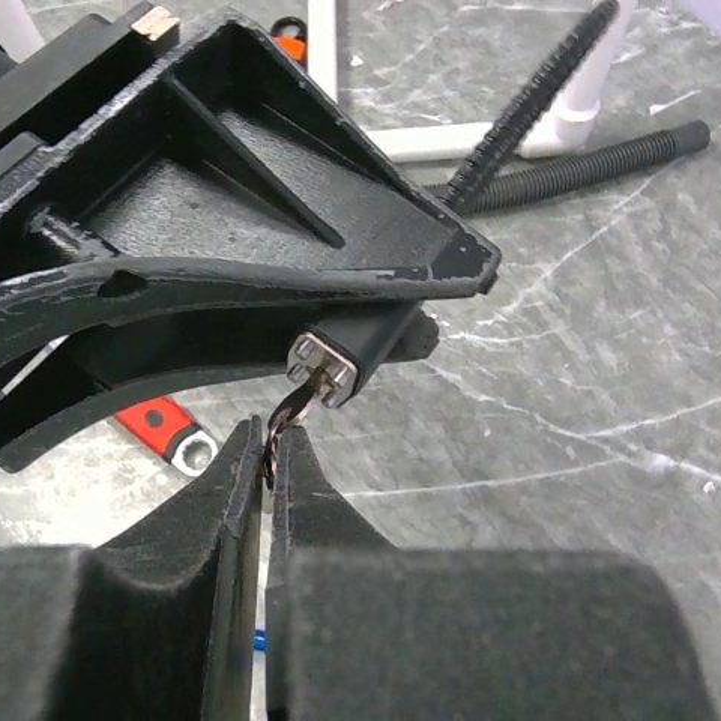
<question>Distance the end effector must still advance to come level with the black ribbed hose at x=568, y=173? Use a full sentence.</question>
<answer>The forward offset of the black ribbed hose at x=568, y=173 from the gripper's fingertips along the gripper's axis is 34.0 centimeters.</answer>
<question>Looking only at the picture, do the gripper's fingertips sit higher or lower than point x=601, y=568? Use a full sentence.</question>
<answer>The gripper's fingertips are higher in the picture.</answer>
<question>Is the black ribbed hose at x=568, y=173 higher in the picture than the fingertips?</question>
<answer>Yep.</answer>
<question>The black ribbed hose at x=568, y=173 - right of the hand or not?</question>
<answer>yep</answer>
